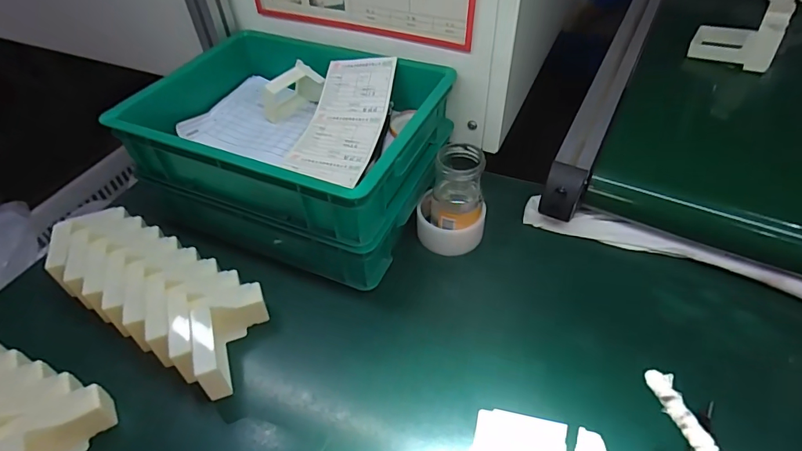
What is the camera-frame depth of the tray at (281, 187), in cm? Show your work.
Edge pixels: (114, 106), (431, 164)
Actual size across the line of sight ~ 40.3 cm
Apparent size = sqrt((431 - 114)**2 + (164 - 106)**2) = 322 px
Focal length ~ 450 px
Distance = focal length * actual size / apparent size = 450 * 40.3 / 322 = 56.3 cm
